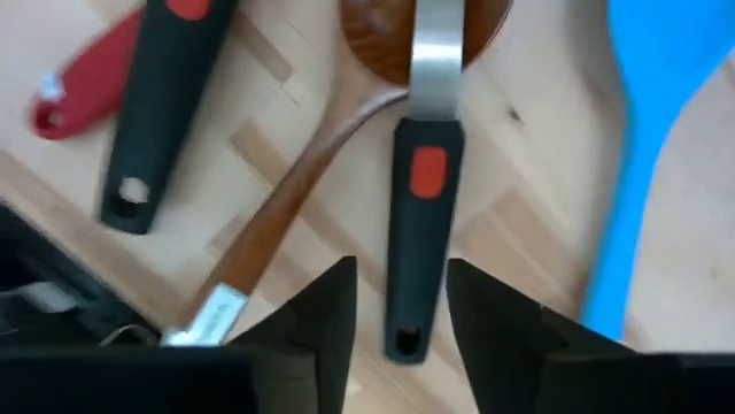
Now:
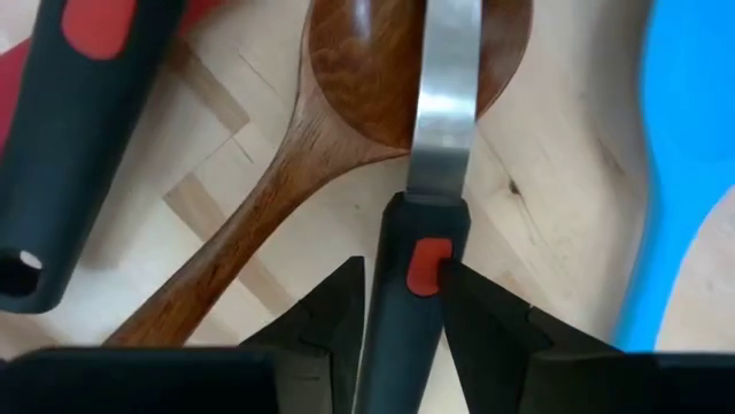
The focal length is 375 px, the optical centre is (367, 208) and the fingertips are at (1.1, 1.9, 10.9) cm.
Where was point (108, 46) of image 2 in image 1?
[198, 8]
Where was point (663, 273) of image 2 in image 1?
[638, 178]
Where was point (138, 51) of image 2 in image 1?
[218, 11]
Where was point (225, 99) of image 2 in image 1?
[273, 55]
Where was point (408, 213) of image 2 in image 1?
[411, 130]
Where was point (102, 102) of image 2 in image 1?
[193, 54]
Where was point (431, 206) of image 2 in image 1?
[428, 123]
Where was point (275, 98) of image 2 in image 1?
[313, 51]
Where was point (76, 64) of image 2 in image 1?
[175, 25]
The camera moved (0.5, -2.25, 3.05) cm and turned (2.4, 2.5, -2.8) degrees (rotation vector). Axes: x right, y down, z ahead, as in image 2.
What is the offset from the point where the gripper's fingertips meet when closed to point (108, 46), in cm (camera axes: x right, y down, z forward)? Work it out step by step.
In image 1: (198, 8)
Lens distortion: small
With the camera's turn undone = (198, 8) rotated by (-2.4, -2.5, 2.8) degrees = (192, 16)
Shift in x = 192 - 108 = 84 px
Pixels from centre = 192 - 367 = -175 px
Depth = (focal length × move right - pixels from centre × move ahead) / shift = (375 × 0.5 - (-175) × 3.05) / 84 = (187.5 - (-533.75)) / 84 = 721.25 / 84 = 8.6 cm
Right of the camera = (x - centre x) × depth / focal length = (108 - 367) × 8.6 / 375 = -5.9 cm
Down from the camera = (y - centre y) × depth / focal length = (46 - 208) × 8.6 / 375 = -3.7 cm
From the fingertips = (right, down, depth) - fingertips = (-5.9, -3.7, 8.6) - (1.1, 1.9, 10.9) = (-7.0, -5.6, -2.3) cm
Would closing now pinch that exact spot? no
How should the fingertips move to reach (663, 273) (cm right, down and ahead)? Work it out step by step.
In image 1: (638, 178)
Lens distortion: small
With the camera's turn undone = (638, 178) rotated by (-2.4, -2.5, 2.8) degrees = (614, 207)
Shift in y = 207 - 273 = -66 px
Pixels from centre = 207 - 208 = -1 px
Depth = (focal length × move down - pixels from centre × move ahead) / shift = (375 × (-2.25) - (-1) × 3.05) / (-66) = (-843.75 - (-3.05)) / (-66) = -840.7 / (-66) = 12.7 cm
Right of the camera = (x - centre x) × depth / focal length = (663 - 367) × 12.7 / 375 = 10.0 cm
Down from the camera = (y - centre y) × depth / focal length = (273 - 208) × 12.7 / 375 = 2.2 cm
From the fingertips = (right, down, depth) - fingertips = (10.0, 2.2, 12.7) - (1.1, 1.9, 10.9) = (8.9, 0.3, 1.8) cm
Would closing now pinch that exact spot? no
